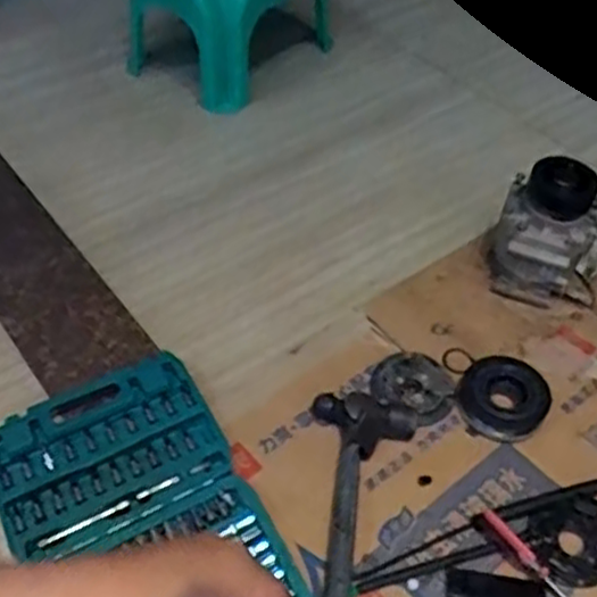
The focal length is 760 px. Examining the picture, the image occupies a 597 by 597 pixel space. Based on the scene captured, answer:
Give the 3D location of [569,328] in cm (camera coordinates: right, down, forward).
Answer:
(37.8, 4.1, 107.6)

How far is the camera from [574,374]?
1.017 m

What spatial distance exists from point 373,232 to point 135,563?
95.9 centimetres

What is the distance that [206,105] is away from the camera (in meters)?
1.530

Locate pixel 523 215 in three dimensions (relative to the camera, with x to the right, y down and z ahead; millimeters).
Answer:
(310, -115, 1055)

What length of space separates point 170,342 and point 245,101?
67.5 cm

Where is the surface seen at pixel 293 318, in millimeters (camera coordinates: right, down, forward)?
(-6, 28, 1069)

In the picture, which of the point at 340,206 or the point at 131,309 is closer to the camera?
the point at 131,309

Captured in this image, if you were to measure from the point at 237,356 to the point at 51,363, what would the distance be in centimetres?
25.6

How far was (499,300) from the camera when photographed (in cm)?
110.5

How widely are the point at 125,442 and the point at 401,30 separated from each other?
130.0 centimetres

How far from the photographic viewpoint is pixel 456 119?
150.7 cm

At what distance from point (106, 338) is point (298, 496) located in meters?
0.365

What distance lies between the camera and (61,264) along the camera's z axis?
3.862 feet

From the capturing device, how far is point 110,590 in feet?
1.002

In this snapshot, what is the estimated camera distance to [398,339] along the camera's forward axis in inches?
41.18

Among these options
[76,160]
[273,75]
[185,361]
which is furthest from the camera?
[273,75]

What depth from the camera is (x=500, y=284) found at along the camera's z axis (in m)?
1.118

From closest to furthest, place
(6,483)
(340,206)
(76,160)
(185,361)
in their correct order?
(6,483)
(185,361)
(340,206)
(76,160)

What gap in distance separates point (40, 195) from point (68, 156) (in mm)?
140

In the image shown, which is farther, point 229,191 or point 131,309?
point 229,191

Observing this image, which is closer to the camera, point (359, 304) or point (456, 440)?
point (456, 440)

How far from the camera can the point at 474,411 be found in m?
0.964
